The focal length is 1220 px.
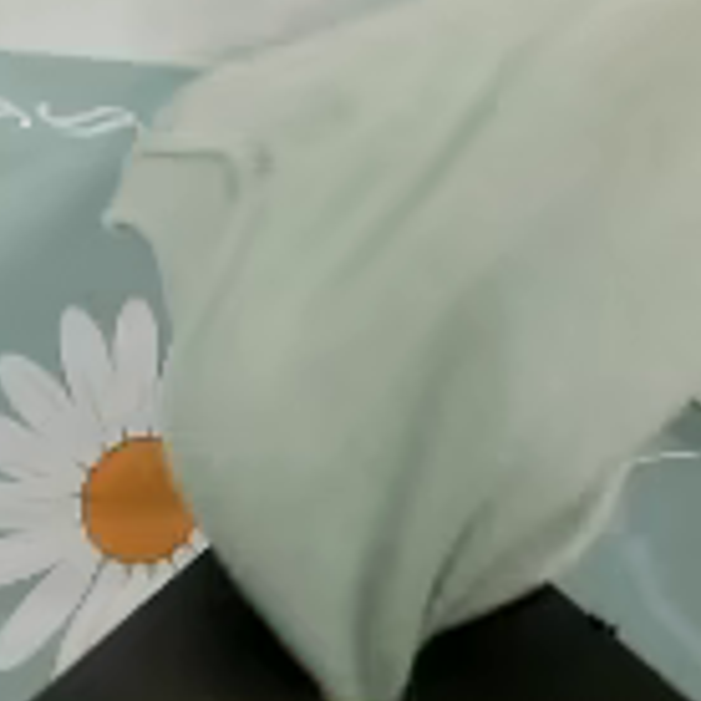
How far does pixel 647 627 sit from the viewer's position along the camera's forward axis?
46.2cm

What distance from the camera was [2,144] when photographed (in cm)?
33.8

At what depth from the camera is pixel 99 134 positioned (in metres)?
0.352

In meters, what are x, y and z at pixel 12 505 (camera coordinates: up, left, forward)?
(-0.043, 0.093, 0.339)

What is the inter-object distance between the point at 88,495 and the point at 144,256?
7.1 centimetres

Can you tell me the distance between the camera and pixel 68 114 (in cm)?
34.7

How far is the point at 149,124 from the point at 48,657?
0.510ft

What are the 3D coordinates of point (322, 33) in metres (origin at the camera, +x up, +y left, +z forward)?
(0.102, 0.009, 0.388)

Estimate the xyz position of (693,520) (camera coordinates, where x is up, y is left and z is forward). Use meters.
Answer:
(-0.066, -0.134, 0.475)

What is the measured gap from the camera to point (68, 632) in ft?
1.142

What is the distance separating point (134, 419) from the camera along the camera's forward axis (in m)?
0.357

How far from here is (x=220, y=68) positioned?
37.0cm

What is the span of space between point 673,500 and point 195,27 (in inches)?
9.94

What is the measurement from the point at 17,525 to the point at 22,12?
0.143 meters

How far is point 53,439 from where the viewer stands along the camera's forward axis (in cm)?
34.5

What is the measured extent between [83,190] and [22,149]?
0.80 inches

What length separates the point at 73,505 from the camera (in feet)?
1.141
